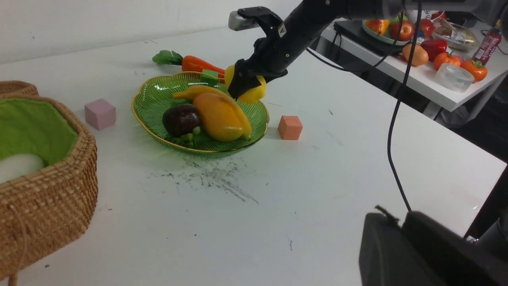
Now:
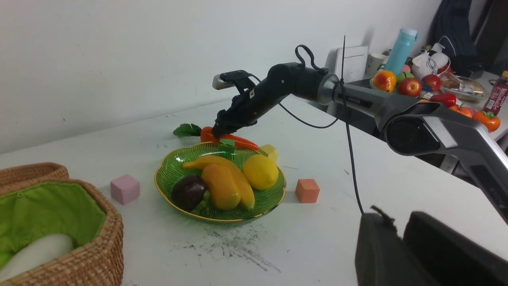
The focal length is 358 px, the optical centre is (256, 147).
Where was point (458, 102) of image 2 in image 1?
[448, 50]
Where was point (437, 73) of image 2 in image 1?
[431, 18]
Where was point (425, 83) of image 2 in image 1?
[418, 27]
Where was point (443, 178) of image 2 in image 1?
[425, 124]
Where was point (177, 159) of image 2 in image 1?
[156, 87]
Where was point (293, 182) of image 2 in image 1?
[276, 119]
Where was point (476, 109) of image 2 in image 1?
[465, 58]
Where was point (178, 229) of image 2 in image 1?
[156, 158]
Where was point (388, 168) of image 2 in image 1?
[372, 110]
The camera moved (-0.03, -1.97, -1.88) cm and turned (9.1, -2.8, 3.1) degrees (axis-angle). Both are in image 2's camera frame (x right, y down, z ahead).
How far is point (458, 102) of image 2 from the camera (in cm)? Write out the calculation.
Same point in image 1: (448, 50)
Lens distortion: small
Corrected for the turn = (448, 50) rotated by (-9.1, 2.8, -3.1) degrees = (460, 97)
Disparity in y = 97 - 102 = -5 px, too small to triangulate
Depth ≈ 147.3 cm
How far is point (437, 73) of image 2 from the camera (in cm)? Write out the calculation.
Same point in image 1: (431, 18)
Lens distortion: small
Corrected for the turn = (431, 18) rotated by (-9.1, 2.8, -3.1) degrees = (439, 68)
Disparity in y = 68 - 73 = -5 px, too small to triangulate
Depth ≈ 163.9 cm
